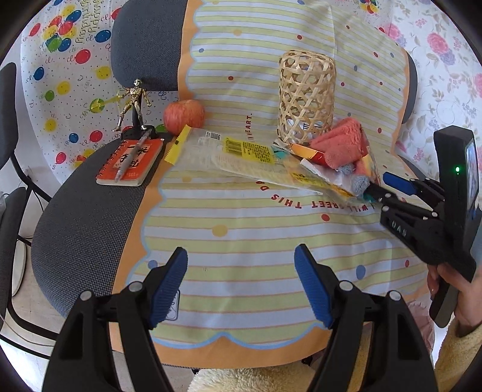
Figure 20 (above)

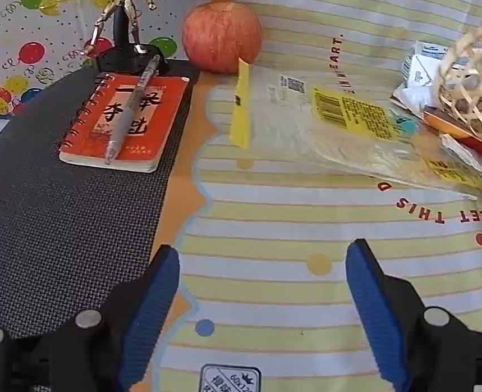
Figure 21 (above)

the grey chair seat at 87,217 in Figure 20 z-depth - 0.168 meters
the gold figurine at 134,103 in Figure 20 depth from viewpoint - 0.264 meters
